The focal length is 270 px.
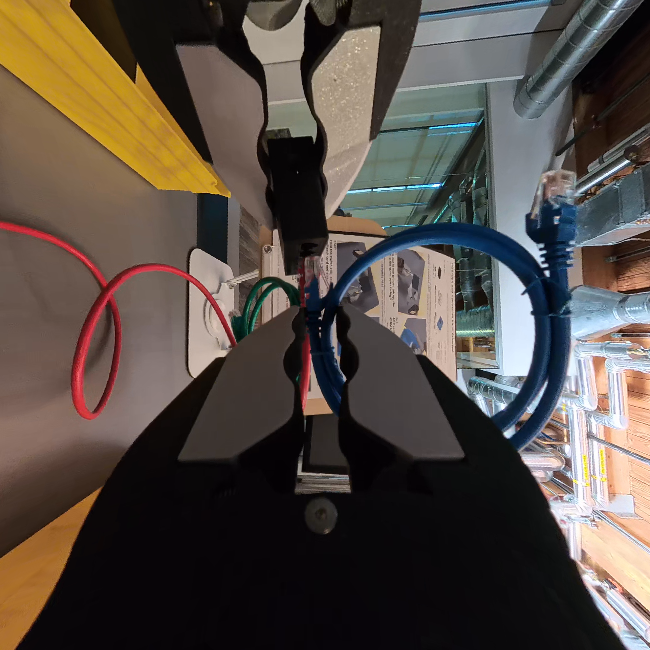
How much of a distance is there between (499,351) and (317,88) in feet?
10.124

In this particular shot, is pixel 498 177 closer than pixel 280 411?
No

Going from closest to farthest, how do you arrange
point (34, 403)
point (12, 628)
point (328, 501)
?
1. point (328, 501)
2. point (12, 628)
3. point (34, 403)

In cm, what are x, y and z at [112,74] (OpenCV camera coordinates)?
(-16.3, -19.2, 20.9)

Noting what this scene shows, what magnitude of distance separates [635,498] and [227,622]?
396.4 cm

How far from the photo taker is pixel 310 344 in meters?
0.140

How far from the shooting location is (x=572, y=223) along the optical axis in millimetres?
111

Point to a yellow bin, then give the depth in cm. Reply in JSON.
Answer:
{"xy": [105, 87], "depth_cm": 22.2}

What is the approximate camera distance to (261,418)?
73 millimetres

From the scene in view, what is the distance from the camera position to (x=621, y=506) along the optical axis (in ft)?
8.012

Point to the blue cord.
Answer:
(540, 339)

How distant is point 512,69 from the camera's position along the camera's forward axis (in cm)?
258.6

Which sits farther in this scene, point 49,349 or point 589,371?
point 589,371

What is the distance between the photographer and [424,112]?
3.017 metres

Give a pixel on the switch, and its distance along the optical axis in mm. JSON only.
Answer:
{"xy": [299, 197], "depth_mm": 138}

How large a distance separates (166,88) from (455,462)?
0.492 ft

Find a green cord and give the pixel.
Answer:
(262, 295)

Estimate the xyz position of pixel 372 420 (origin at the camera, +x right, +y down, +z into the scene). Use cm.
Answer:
(1.3, 2.5, 7.2)

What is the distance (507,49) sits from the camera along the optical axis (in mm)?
2594

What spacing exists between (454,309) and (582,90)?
3.723m

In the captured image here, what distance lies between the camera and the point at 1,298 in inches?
8.39
